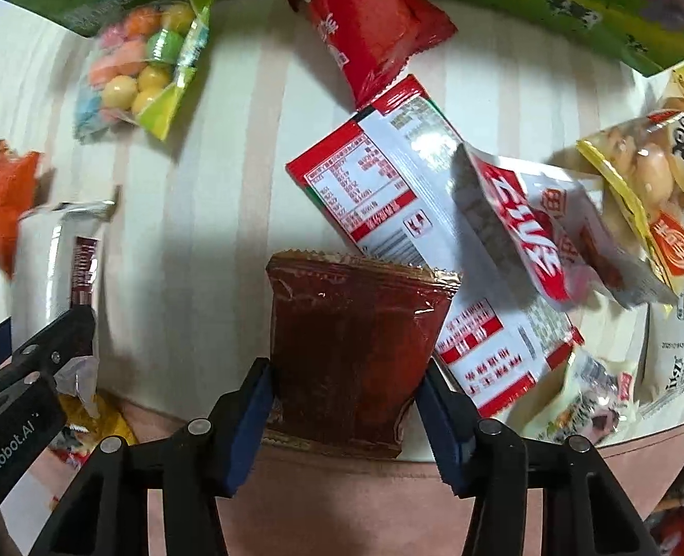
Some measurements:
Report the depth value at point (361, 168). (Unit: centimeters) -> 11.5 centimeters.
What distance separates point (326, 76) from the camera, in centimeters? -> 10.9 centimeters.
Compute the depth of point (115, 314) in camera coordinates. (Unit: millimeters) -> 143 millimeters.
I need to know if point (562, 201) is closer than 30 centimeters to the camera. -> Yes.
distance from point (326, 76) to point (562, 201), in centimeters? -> 11.0 centimeters.
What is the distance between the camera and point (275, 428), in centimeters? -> 12.0 centimeters.
